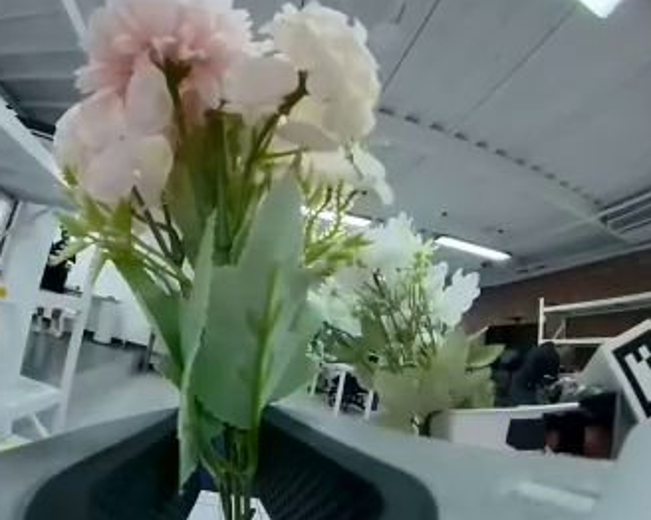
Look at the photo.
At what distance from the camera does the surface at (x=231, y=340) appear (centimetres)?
8.4 cm
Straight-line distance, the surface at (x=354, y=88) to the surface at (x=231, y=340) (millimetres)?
94 mm
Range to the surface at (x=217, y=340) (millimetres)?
82 mm
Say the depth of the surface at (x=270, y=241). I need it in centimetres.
8.7 cm
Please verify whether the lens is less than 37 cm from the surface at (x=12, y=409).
no
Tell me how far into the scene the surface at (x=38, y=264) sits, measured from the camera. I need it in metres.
1.097 m
